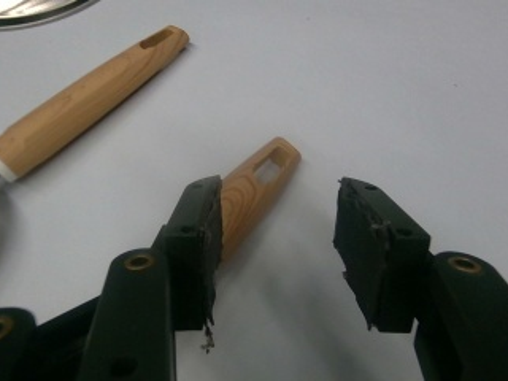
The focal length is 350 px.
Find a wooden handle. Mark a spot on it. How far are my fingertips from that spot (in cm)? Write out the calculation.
Where the fingertips would meet: at (272, 210), depth ~ 11.2 cm
Wooden handle: at (254, 184), depth ~ 14.0 cm
Ahead = object depth - fingertip depth = 14.0 - 11.2 = 2.8 cm
Right of the fingertips ~ -0.5 cm
Down from the fingertips ~ -0.9 cm
Distance = sqrt(ahead**2 + right**2 + down**2) = sqrt(2.8**2 + (-0.5)**2 + (-0.9)**2) = 3.0 cm
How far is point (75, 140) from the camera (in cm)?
17.5
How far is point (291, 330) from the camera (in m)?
0.128
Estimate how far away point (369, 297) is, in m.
0.079
